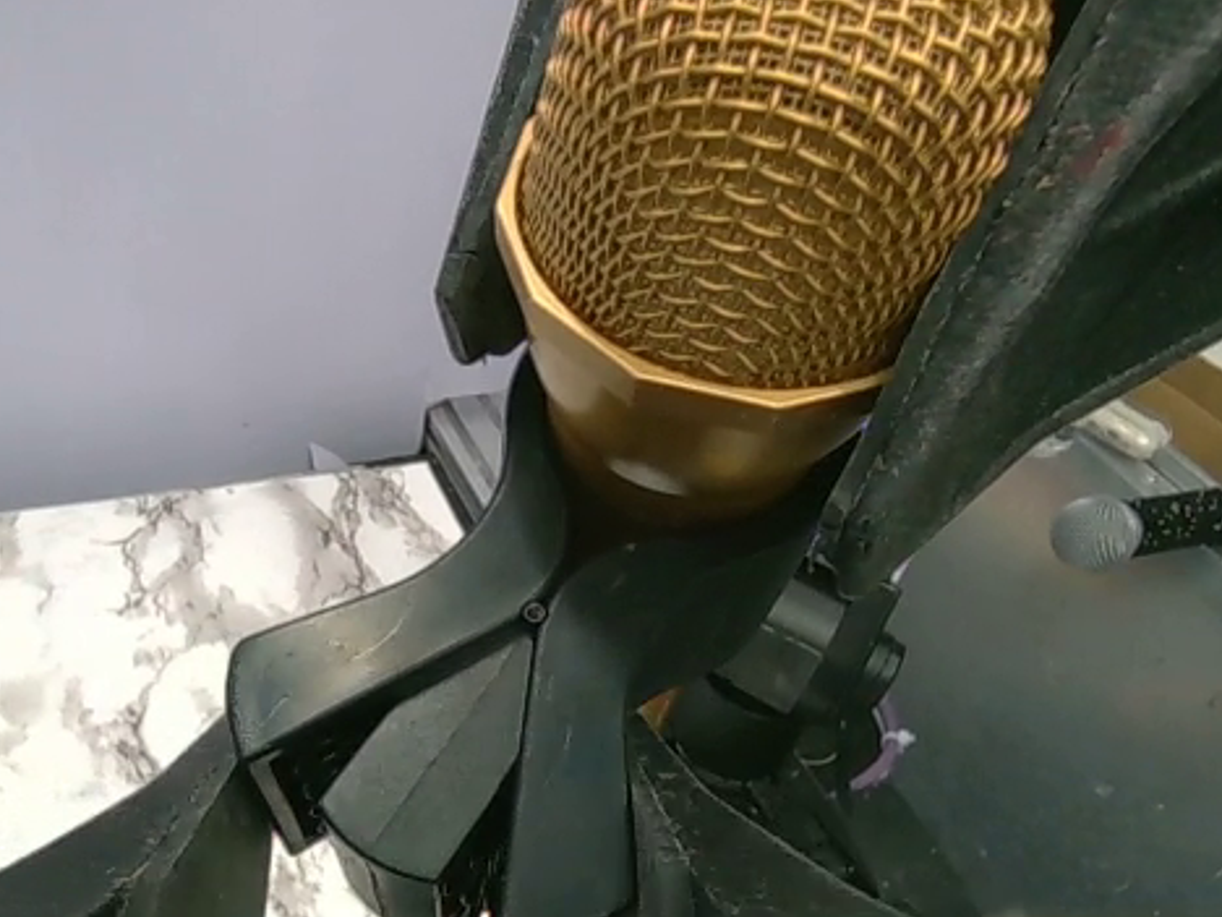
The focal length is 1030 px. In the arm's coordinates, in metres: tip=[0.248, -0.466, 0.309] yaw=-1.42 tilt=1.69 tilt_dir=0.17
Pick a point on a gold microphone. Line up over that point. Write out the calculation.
Gold microphone: pixel (755, 158)
Going straight down, the gripper lands at: (443, 737)
Gap right in the picture ≈ 0.018 m
Gap up in the picture ≈ -0.005 m, ignoring height (the point only appears above the landing spot because of the viewpoint)
Picture right, in the arm's axes = (cos(yaw), sin(yaw)) = (cos(-1.42), sin(-1.42)) = (0.150, -0.989)
Picture up, in the arm's axes = (-sin(yaw), cos(yaw)) = (0.989, 0.150)
Move = gap right * picture right + gap up * picture up = 0.018 * (0.150, -0.989) + (-0.005) * (0.989, 0.150) = (-0.002, -0.019) m
New position = tip + move = (0.248, -0.466) + (-0.002, -0.019) = (0.246, -0.485) m
Distance to move = sqrt((-0.002)^2 + (-0.019)^2) = 0.019 m
Already lined up (within 0.02 m)? 0.019 < 0.02, so yes
